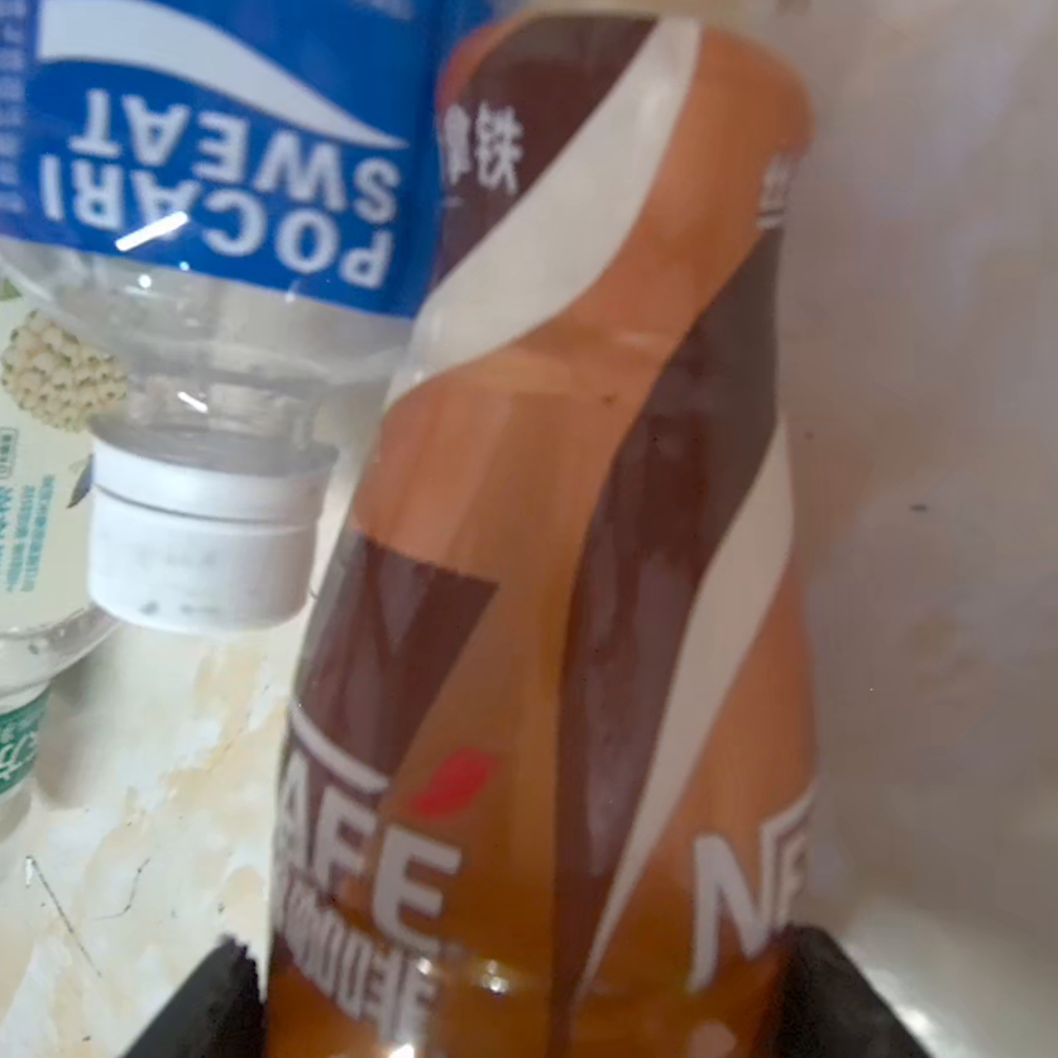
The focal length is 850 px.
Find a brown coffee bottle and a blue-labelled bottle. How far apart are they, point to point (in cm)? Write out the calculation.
Brown coffee bottle: at (559, 564), depth ~ 7.2 cm
Blue-labelled bottle: at (231, 77), depth ~ 8.3 cm
Gap in the image plane ~ 5.4 cm
Depth gap = 8.3 - 7.2 = 1.1 cm
Straight-line distance = sqrt(gap in the image plane**2 + depth gap**2) = sqrt(5.4**2 + 1.1**2) = 5.5 cm
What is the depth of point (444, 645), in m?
0.073
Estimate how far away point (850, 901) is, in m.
0.111
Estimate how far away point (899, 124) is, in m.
0.103
